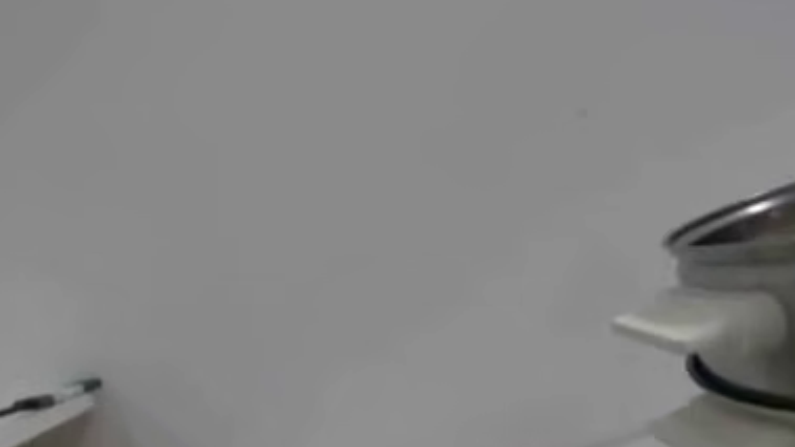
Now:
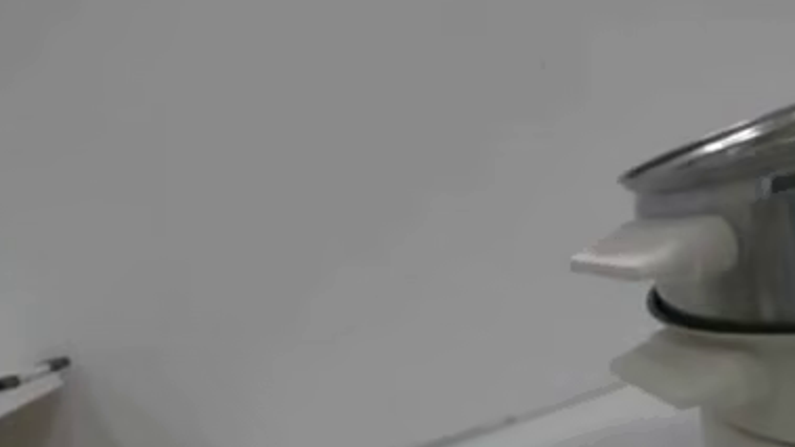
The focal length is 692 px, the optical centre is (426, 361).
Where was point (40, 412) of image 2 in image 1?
[72, 433]
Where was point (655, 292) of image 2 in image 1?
[696, 356]
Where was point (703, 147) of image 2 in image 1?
[748, 208]
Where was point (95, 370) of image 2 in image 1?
[125, 390]
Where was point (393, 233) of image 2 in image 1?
[427, 272]
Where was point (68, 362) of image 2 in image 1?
[100, 383]
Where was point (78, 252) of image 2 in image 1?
[118, 278]
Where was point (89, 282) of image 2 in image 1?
[126, 307]
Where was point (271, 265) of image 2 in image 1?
[305, 298]
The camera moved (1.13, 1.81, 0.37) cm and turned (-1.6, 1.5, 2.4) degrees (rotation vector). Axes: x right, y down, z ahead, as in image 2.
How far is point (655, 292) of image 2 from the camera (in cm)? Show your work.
Same point in image 1: (696, 356)
Lens distortion: small
Without the rotation = (696, 356) rotated by (1.6, -1.5, -2.4) degrees = (675, 326)
Shift in y = 326 - 292 = 34 px
Pixels from centre = 326 - 361 = -35 px
Depth = (focal length · move down - pixels from centre · move ahead) / shift = (692 · 1.81 - (-35) · 0.37) / 34 = (1252.52 - (-12.95)) / 34 = 1265.47 / 34 = 37.2 cm
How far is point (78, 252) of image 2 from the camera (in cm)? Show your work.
Same point in image 1: (118, 278)
Lens distortion: small
Without the rotation = (118, 278) rotated by (1.6, -1.5, -2.4) degrees = (91, 271)
Shift in y = 271 - 252 = 19 px
Pixels from centre = 271 - 361 = -90 px
Depth = (focal length · move down - pixels from centre · move ahead) / shift = (692 · 1.81 - (-90) · 0.37) / 19 = (1252.52 - (-33.3)) / 19 = 1285.82 / 19 = 67.7 cm
